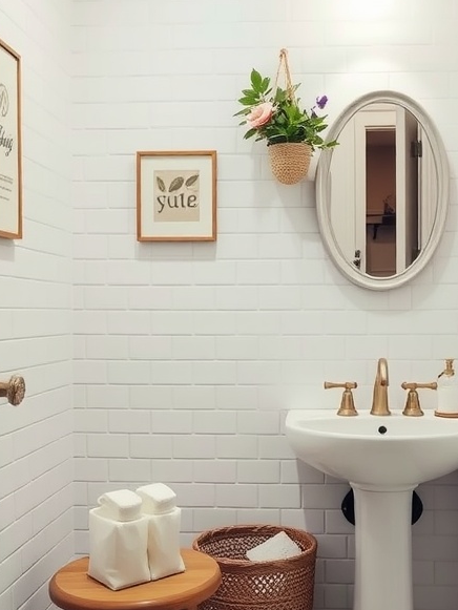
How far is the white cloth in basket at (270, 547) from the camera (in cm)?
238.5
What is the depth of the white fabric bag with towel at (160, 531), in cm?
203.5
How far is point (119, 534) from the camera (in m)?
1.97
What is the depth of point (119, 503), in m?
1.99
